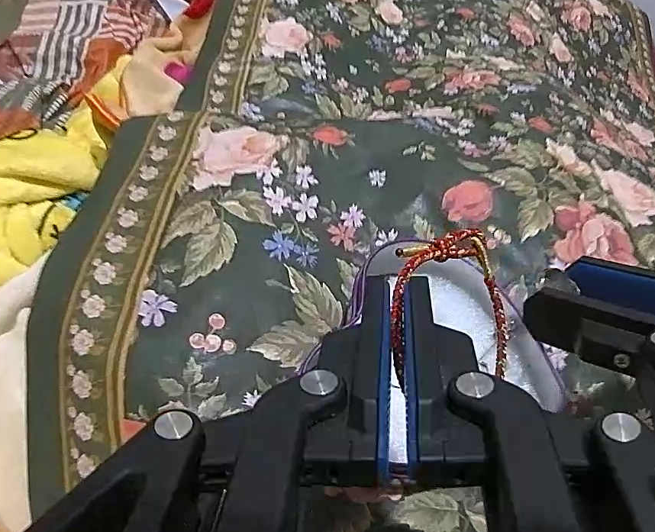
- far object the spot at 266,308 vs the spot at 198,166: spot at 198,166
- farther from viewpoint the spot at 353,413 vs the spot at 7,157: spot at 7,157
- measured depth of the spot at 640,204 (cm): 26.2
- distant one of the spot at 250,425, the spot at 190,78: spot at 190,78
- distance the spot at 198,166 to the spot at 250,425 (cm): 19.6
- spatial distance the spot at 190,78 to the spot at 353,413 (cm): 40.5
